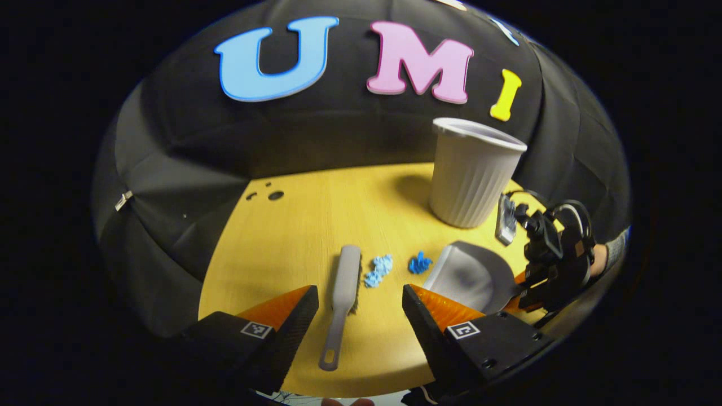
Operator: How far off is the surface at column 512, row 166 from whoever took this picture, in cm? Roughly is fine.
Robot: 24 cm
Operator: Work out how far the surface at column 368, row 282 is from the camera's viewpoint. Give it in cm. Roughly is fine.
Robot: 29 cm
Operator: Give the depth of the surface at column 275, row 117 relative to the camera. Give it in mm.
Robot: 381 mm
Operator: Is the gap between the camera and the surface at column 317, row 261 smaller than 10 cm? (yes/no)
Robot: No
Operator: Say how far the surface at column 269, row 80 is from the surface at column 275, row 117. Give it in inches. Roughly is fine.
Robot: 5 in
